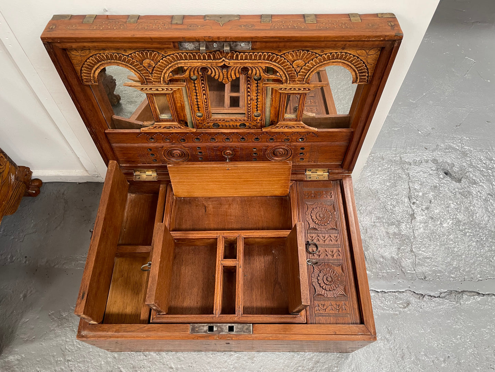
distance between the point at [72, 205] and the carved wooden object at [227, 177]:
17 in.
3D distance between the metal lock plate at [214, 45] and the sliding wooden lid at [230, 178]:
10 in.
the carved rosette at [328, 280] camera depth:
32 in.
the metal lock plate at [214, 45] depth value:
26 in.
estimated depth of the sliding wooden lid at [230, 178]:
34 in.
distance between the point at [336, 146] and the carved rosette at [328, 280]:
9 in.
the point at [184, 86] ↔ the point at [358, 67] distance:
10 in.
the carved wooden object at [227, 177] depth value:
34 in.
